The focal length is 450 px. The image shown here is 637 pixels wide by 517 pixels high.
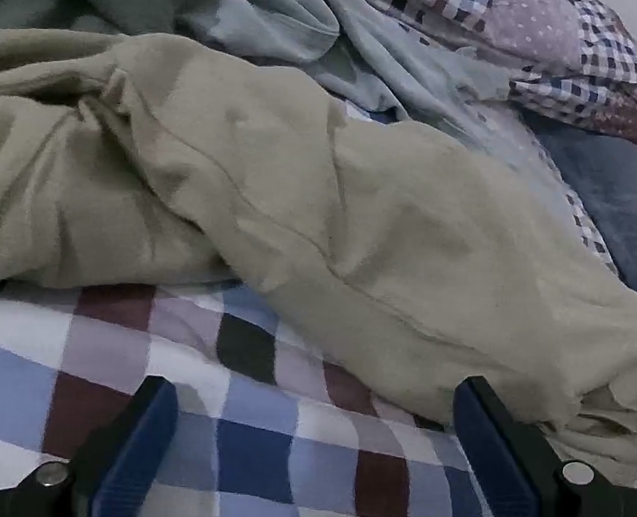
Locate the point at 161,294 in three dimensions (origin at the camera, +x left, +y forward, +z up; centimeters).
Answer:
(5.5, 15.0, -1.3)

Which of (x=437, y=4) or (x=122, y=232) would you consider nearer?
(x=122, y=232)

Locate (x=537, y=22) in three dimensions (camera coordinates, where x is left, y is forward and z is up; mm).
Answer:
(-412, 681, 442)

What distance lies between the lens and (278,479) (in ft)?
0.404

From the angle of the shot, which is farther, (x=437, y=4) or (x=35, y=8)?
(x=437, y=4)

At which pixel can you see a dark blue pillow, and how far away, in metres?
(633, 213), 0.728 metres

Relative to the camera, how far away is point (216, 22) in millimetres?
240

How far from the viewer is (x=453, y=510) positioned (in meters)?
0.154

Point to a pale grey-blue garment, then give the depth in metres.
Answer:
[321, 17], 0.298 metres

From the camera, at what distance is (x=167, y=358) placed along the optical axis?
0.130 m

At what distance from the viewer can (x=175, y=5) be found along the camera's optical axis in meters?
0.206

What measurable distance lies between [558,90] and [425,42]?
324 millimetres

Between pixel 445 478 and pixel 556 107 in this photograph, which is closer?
pixel 445 478

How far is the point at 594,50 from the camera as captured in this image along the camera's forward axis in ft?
2.355

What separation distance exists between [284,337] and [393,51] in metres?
0.338

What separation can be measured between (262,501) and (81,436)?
0.054 m

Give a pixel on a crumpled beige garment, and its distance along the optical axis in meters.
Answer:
(248,199), 0.142 meters

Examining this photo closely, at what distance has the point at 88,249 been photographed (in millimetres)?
125

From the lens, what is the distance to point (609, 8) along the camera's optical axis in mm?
931

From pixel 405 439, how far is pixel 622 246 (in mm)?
760
